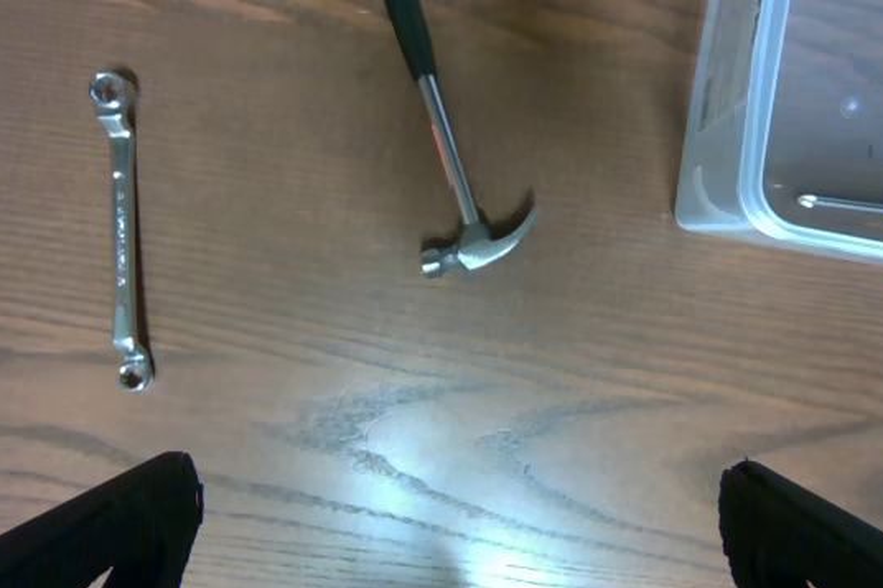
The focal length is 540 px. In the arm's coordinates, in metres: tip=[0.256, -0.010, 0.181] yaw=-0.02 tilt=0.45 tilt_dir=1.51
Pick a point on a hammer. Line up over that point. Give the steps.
Hammer: at (478, 249)
Where the gripper would land: (452, 357)
Error right in the image: about 0.013 m
Error up in the image: about 0.056 m
Image right, in the arm's axes = (cos(yaw), sin(yaw)) = (cos(-0.02), sin(-0.02)) = (1.000, -0.020)
Image up, in the arm's axes = (-sin(yaw), cos(yaw)) = (0.020, 1.000)
Move = error right * image right + error up * image up = 0.013 * (1.000, -0.020) + 0.056 * (0.020, 1.000) = (0.014, 0.056) m
New position = tip + move = (0.256, -0.010) + (0.014, 0.056) = (0.270, 0.046) m
Length of the move = sqrt(0.014^2 + 0.056^2) = 0.058 m
Lined up before moving (within 0.02 m)? 0.058 >= 0.02, so no
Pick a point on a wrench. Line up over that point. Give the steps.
Wrench: at (112, 91)
Where the gripper would land: (452, 357)
Error right in the image: about -0.181 m
Error up in the image: about 0.140 m
Image right, in the arm's axes = (cos(yaw), sin(yaw)) = (cos(-0.02), sin(-0.02)) = (1.000, -0.020)
Image up, in the arm's axes = (-sin(yaw), cos(yaw)) = (0.020, 1.000)
Move = error right * image right + error up * image up = -0.181 * (1.000, -0.020) + 0.140 * (0.020, 1.000) = (-0.178, 0.144) m
New position = tip + move = (0.256, -0.010) + (-0.178, 0.144) = (0.078, 0.134) m
Length of the move = sqrt((-0.178)^2 + 0.144^2) = 0.229 m
Lined up before moving (within 0.02 m)? 0.229 >= 0.02, so no
